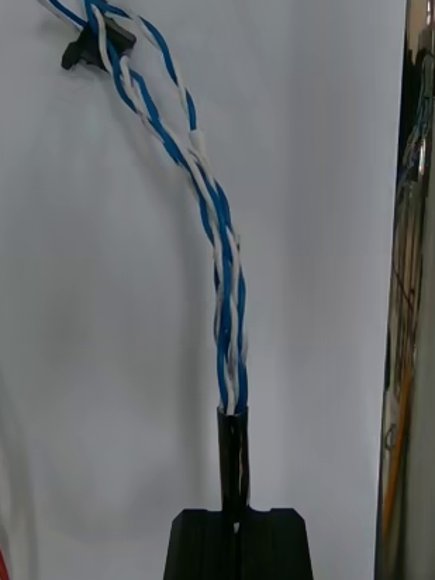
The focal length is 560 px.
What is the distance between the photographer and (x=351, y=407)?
132mm

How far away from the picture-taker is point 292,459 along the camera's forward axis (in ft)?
0.442

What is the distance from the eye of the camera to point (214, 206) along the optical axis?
0.116m

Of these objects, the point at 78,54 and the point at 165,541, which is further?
the point at 165,541

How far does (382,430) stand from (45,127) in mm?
102

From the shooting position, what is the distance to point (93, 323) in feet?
0.400

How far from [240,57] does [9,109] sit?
0.154 feet

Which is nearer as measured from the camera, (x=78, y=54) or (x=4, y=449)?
(x=78, y=54)

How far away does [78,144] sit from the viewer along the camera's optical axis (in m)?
0.111

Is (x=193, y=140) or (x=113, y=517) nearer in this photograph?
(x=193, y=140)

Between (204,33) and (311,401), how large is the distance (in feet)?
0.276

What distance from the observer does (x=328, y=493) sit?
138 mm

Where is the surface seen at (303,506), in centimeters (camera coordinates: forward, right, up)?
(13.9, 2.1, -5.3)

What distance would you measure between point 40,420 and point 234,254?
2.26 inches

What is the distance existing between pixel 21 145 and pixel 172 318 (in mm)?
47

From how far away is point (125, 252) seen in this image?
11.8 centimetres

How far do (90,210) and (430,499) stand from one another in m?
0.098

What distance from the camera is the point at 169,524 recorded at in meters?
0.137

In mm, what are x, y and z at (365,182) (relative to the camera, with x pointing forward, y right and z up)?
(117, 32, 23)

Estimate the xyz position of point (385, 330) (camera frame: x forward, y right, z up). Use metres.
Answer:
(0.127, 0.039, -0.009)

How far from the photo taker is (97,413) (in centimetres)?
12.8
